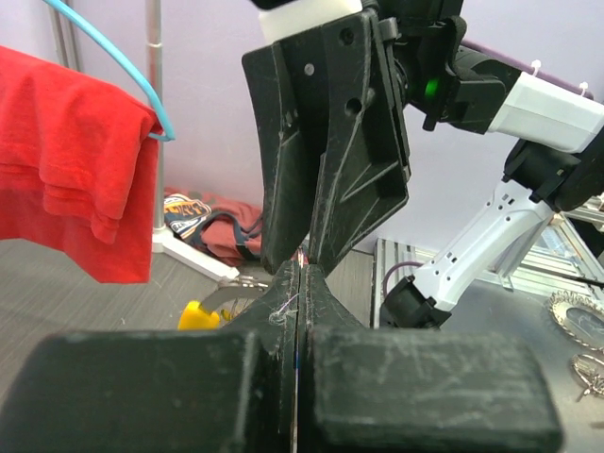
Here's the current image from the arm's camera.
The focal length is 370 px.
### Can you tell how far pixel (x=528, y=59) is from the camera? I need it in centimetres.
61.4 cm.

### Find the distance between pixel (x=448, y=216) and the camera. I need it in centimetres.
81.8 cm.

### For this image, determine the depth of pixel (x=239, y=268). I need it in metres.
0.711 m.

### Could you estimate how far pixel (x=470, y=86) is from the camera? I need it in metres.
0.266 m.

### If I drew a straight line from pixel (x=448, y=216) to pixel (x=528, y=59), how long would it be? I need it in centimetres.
33.3 cm.

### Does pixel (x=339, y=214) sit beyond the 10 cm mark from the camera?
Yes.

